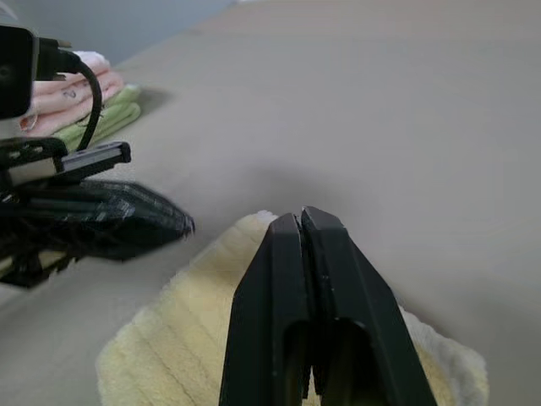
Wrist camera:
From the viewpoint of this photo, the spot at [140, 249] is 12.9 centimeters away.
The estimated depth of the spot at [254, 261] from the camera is 7.3 centimeters.
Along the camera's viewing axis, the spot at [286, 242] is 7.4 centimeters out.
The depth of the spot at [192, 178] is 32.3 centimeters.
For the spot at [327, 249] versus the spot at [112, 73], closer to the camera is the spot at [327, 249].
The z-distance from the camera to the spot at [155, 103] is 51.2 centimeters.
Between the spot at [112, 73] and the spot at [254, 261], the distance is 50.4 centimeters.
